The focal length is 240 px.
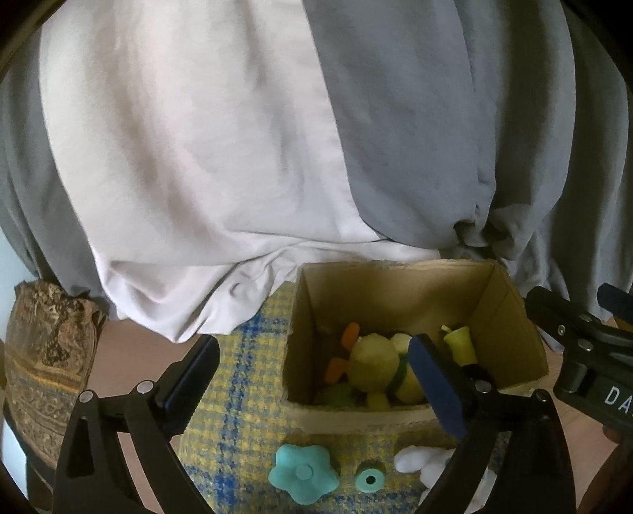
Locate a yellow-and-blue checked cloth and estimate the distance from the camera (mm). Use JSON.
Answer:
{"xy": [245, 380], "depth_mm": 315}

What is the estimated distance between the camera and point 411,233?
1.208 feet

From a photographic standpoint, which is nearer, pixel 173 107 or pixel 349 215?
pixel 173 107

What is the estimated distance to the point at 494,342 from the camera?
0.731ft

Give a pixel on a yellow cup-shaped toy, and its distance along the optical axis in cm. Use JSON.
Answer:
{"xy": [461, 344], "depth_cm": 26.6}

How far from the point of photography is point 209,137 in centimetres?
22.8

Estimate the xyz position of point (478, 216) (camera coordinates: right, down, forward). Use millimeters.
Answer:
(256, -80, 306)

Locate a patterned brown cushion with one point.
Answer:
[44, 364]

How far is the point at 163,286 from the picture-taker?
33.4 centimetres

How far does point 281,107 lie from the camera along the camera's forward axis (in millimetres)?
243

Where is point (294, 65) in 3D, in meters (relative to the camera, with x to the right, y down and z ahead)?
(-0.024, -0.257, 0.227)

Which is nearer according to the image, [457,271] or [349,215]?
[457,271]

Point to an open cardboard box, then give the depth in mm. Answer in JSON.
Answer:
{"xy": [510, 328], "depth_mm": 191}

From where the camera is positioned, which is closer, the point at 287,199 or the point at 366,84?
the point at 366,84

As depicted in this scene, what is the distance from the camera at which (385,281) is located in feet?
0.836

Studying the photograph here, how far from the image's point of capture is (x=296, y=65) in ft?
0.745

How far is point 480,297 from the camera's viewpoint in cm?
25.9

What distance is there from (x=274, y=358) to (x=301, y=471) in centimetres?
17.4

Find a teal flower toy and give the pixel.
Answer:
(303,479)

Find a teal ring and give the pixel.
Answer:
[370,480]

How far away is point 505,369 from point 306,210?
325 millimetres

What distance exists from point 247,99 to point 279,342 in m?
0.329

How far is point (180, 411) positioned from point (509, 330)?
0.953 feet
